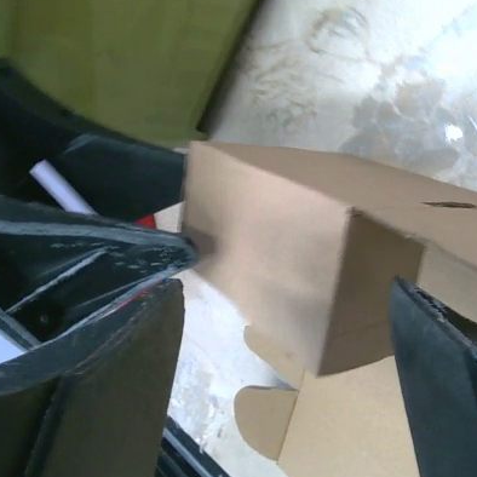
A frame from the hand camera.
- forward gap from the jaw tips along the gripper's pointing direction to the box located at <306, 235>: 16mm
